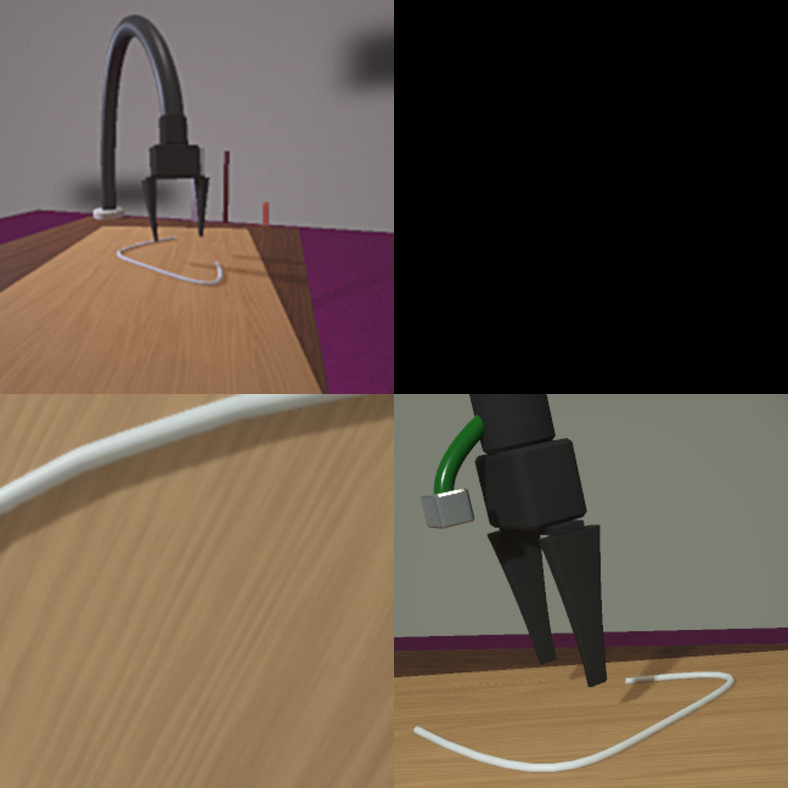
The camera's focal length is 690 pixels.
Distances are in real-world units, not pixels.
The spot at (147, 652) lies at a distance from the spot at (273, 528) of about 4.1 centimeters.
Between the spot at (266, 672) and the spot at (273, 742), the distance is 1.7 centimeters.
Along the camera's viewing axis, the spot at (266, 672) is 15.5 centimeters out.
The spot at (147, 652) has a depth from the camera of 15.9 centimeters.
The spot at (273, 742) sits 15.7 centimeters from the camera.
